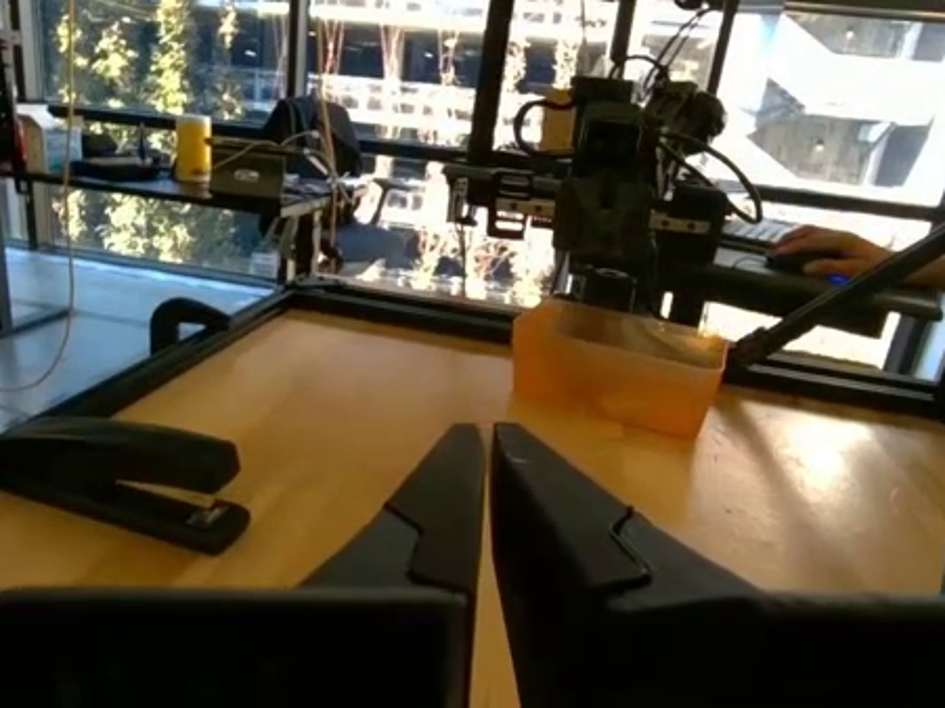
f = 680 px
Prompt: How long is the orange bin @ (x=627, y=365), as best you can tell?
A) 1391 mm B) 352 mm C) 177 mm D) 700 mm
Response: C

